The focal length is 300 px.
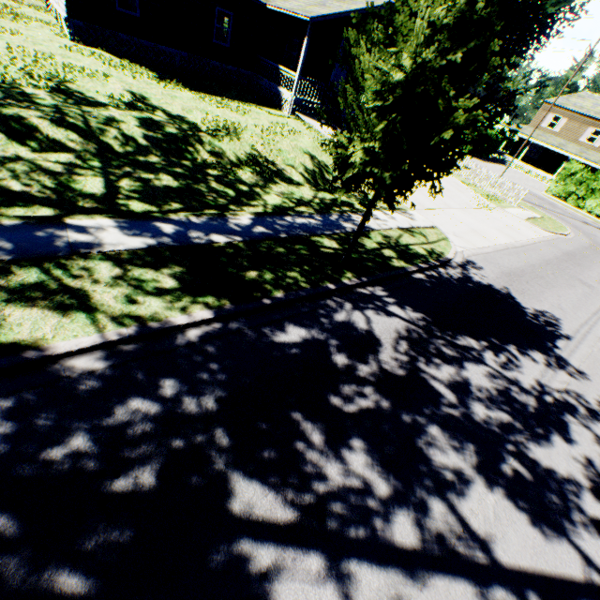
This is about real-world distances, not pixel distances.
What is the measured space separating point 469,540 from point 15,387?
5874 millimetres

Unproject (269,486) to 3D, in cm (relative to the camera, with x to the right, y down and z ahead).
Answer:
(-36, 222, 358)

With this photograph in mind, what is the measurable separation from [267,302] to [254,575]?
3934mm

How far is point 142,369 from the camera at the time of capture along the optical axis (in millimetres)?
4191

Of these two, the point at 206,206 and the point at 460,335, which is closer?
the point at 460,335

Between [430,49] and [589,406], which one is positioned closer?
[430,49]

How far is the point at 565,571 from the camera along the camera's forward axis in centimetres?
385

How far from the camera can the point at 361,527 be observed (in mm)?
3543

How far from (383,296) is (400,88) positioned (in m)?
4.28

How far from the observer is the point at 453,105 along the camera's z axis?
4.36 meters

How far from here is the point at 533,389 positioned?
6.46 m

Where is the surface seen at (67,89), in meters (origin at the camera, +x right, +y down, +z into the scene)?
(-7.50, -6.77, 9.66)

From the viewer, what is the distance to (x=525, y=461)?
496 centimetres

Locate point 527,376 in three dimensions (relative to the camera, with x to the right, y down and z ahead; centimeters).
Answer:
(512, 172, 675)

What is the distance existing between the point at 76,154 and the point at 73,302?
5.60 metres

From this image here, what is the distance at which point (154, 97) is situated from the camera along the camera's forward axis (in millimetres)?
11664

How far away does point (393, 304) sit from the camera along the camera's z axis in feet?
24.1

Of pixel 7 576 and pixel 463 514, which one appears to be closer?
pixel 7 576

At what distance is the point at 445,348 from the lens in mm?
6633

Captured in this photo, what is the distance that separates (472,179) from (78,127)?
24.5 m

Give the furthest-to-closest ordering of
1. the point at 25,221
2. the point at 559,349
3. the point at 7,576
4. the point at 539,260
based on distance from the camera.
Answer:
the point at 539,260, the point at 559,349, the point at 25,221, the point at 7,576

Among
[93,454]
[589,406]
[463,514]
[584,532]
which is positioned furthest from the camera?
[589,406]

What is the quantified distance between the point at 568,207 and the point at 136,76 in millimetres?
36526
